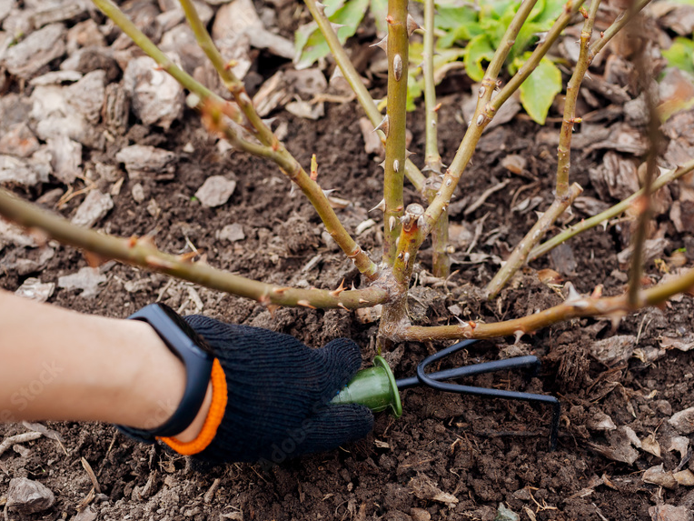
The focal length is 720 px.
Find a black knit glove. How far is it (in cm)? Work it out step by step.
Position in the image: (280, 394)
Edge pixels: (185, 319), (369, 430)
Apparent size = sqrt((369 - 185)^2 + (430 - 319)^2) = 215 px
True size: about 13.6 cm
Depth = focal length * true size / apparent size = 720 * 13.6 / 215 = 45.5 cm
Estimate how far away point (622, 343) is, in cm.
55.0
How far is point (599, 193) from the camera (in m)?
0.652
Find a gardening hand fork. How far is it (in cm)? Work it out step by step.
Position in the image: (388, 386)
Edge pixels: (342, 388), (559, 401)
Apparent size = sqrt((559 - 342)^2 + (401 - 388)^2) = 217 px
True size: about 14.6 cm
Depth = focal length * true size / apparent size = 720 * 14.6 / 217 = 48.4 cm
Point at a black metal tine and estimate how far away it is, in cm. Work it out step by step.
Position in the image: (474, 370)
Edge pixels: (396, 383), (538, 359)
Apparent size = sqrt((538 - 396)^2 + (383 - 359)^2) = 144 px
True size: about 9.9 cm
Depth = focal length * true size / apparent size = 720 * 9.9 / 144 = 49.5 cm
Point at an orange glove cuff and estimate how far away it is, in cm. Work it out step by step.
Position in the image: (211, 415)
Edge pixels: (186, 454), (225, 374)
Apparent size = sqrt((225 - 186)^2 + (454 - 374)^2) = 89 px
True size: about 5.2 cm
Depth = focal length * true size / apparent size = 720 * 5.2 / 89 = 42.1 cm
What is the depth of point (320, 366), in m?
0.484
